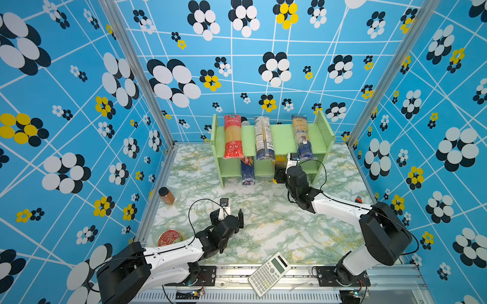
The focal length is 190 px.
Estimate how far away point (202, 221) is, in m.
0.900
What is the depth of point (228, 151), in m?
0.771
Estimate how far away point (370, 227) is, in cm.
44.8
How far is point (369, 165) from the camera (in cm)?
106.9
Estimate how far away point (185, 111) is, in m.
1.081
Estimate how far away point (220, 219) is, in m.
0.755
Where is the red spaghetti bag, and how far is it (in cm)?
(233, 146), 77.7 cm
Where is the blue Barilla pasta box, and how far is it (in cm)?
(247, 171), 88.0 cm
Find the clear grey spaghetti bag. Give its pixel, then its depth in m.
(264, 147), 0.785 m
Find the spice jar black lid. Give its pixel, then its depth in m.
(163, 191), 0.897 m
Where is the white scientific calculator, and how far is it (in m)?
(262, 281), 0.728 m
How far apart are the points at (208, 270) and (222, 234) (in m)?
0.255
